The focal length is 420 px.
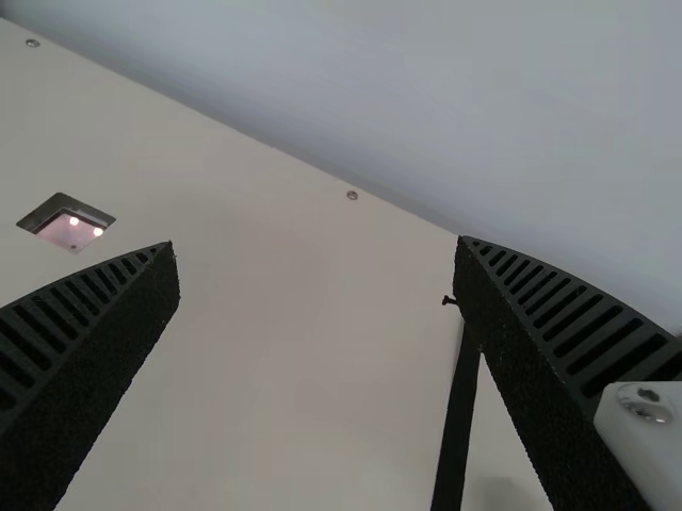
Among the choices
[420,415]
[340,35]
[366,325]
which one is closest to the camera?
[420,415]

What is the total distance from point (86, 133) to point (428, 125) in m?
0.383

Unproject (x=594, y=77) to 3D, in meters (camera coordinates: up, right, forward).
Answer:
(0.176, 0.249, 0.409)

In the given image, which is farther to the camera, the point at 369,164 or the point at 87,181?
the point at 369,164

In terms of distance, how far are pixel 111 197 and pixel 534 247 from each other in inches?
19.73

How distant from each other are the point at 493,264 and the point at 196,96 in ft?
1.812

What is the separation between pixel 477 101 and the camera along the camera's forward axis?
45.9 centimetres

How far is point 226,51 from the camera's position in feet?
1.668

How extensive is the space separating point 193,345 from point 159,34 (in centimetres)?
41.0

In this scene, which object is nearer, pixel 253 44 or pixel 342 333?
pixel 342 333

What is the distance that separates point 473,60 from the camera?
43.3cm

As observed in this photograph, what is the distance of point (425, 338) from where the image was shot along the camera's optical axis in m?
0.415

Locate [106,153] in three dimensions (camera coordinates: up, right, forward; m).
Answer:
(0.107, -0.250, 0.440)

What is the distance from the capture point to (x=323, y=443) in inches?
12.79

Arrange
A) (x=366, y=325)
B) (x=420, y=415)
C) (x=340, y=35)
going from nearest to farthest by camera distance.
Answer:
(x=420, y=415)
(x=366, y=325)
(x=340, y=35)

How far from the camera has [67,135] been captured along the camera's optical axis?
1.445 ft

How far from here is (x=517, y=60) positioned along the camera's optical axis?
421 millimetres

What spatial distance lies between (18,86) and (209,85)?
0.682ft

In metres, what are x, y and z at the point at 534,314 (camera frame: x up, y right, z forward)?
(-0.012, 0.039, 0.085)

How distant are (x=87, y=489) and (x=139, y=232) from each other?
0.707 feet

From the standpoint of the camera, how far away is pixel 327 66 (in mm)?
483

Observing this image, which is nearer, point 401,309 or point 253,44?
point 401,309

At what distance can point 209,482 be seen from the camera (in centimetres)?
28.6
